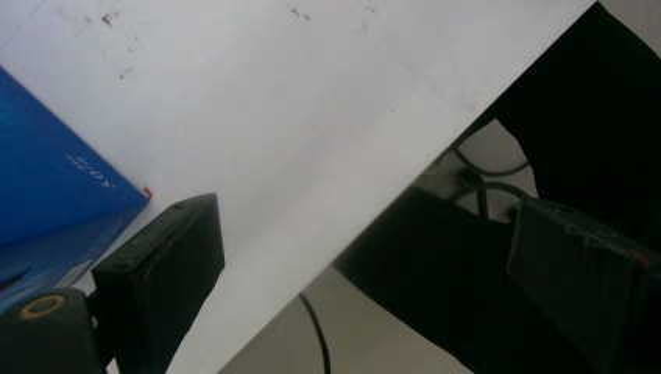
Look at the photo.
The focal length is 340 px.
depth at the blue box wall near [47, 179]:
19cm
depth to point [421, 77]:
27cm
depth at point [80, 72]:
26cm
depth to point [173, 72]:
26cm
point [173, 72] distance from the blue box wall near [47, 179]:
12cm
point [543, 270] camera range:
8cm
